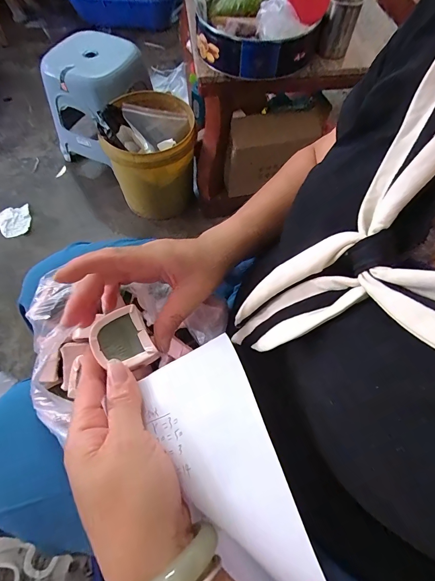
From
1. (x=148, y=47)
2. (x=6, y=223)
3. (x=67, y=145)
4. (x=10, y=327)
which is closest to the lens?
(x=10, y=327)

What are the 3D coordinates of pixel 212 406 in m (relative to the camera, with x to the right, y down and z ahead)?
(-0.003, 0.071, 0.199)

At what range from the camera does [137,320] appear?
251mm

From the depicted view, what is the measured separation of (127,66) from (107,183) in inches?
15.47

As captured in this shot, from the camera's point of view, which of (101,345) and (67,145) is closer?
(101,345)

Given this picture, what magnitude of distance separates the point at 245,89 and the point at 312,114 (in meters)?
0.226

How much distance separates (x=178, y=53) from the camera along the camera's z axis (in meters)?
1.569

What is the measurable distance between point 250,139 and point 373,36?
396 millimetres

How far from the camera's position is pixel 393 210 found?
0.557 ft

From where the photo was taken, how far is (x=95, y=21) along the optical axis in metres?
1.639

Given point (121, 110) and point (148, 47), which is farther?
point (148, 47)

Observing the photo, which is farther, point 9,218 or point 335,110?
point 9,218

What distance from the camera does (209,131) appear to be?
0.835m

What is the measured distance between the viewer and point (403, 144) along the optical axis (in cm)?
18.6

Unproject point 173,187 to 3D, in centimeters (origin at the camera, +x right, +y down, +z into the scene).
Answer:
(-14.4, -33.8, 103.5)

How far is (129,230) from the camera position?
42.95 inches

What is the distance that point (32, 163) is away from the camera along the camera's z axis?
4.118 feet

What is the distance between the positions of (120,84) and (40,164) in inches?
17.52

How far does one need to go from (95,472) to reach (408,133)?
0.859 ft

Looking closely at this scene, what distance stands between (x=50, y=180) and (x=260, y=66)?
3.075 feet

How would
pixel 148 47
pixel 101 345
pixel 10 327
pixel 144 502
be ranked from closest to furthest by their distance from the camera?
pixel 144 502, pixel 101 345, pixel 10 327, pixel 148 47

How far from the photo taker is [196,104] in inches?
42.55

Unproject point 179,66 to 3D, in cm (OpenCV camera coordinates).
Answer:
(-18.1, -106.5, 149.3)
